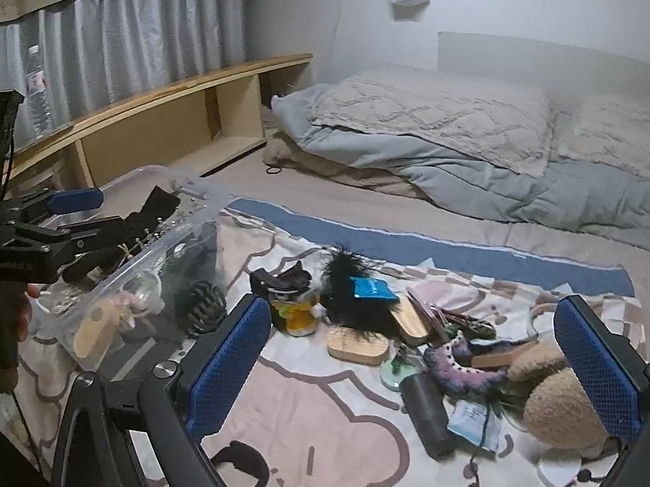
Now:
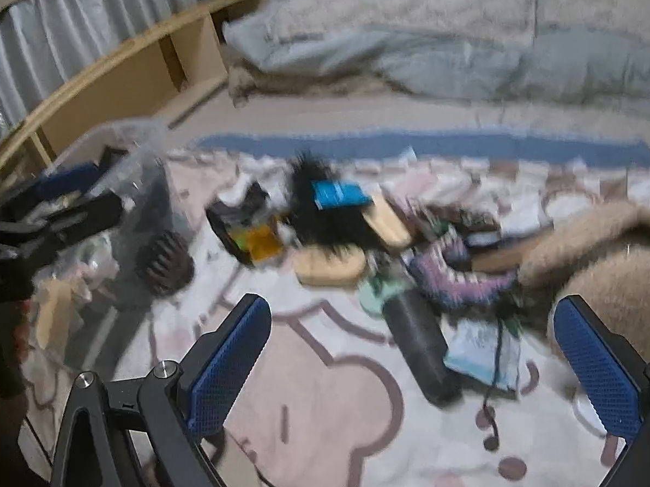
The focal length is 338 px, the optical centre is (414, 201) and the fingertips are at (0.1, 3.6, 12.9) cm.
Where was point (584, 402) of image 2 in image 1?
[547, 464]
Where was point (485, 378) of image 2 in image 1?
[475, 441]
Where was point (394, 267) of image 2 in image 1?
[411, 355]
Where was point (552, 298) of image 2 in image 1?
[529, 390]
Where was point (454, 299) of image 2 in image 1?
[457, 384]
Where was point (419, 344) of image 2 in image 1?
[427, 414]
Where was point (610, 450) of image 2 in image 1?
out of view
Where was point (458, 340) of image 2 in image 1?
[456, 414]
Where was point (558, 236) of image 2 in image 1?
[541, 345]
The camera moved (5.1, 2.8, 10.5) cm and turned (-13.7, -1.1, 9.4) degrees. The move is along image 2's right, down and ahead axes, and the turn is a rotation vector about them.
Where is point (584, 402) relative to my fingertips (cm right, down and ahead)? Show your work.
In image 1: (547, 464)
Lens distortion: too large to triangulate
Depth by eye: about 22.0 cm
Right of the camera: about 14.4 cm
Down from the camera: about 17.0 cm
Offset = (right, down, depth) - fingertips = (14.4, 17.0, 22.0) - (0.1, 3.6, 12.9) = (14.3, 13.4, 9.1) cm
Between the fingers? no
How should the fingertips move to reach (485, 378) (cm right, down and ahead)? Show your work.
In image 1: (475, 441)
Lens distortion: too large to triangulate
Depth by eye: about 24.7 cm
Right of the camera: about 5.9 cm
Down from the camera: about 14.7 cm
Offset = (right, down, depth) - fingertips = (5.9, 14.7, 24.7) - (0.1, 3.6, 12.9) = (5.8, 11.1, 11.8) cm
Between the fingers? no
